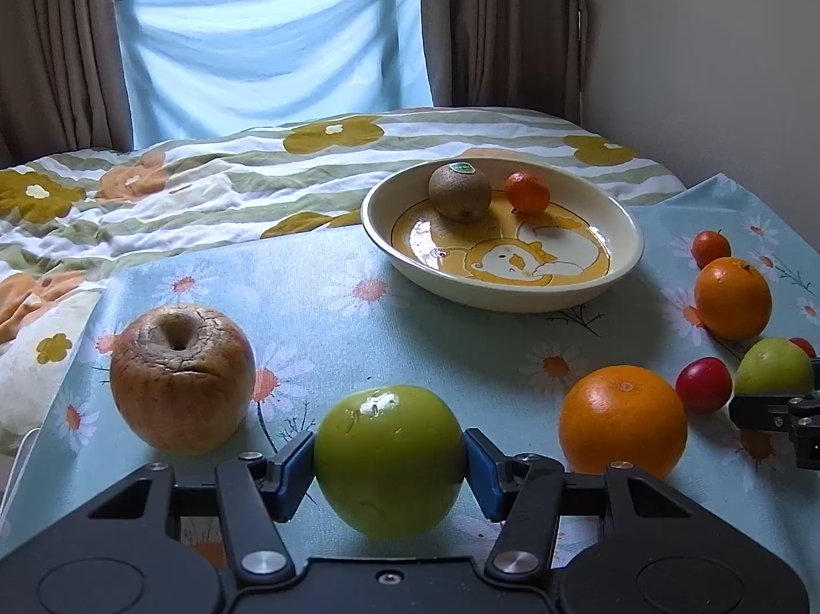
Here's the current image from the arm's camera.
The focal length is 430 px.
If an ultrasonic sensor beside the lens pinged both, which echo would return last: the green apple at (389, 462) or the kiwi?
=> The kiwi.
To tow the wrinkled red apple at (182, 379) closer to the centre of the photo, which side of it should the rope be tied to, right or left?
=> Right.
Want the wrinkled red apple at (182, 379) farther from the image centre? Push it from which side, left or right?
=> Right.
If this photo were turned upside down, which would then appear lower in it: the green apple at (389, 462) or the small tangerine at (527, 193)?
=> The small tangerine.
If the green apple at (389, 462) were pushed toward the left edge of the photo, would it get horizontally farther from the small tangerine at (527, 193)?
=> Yes.
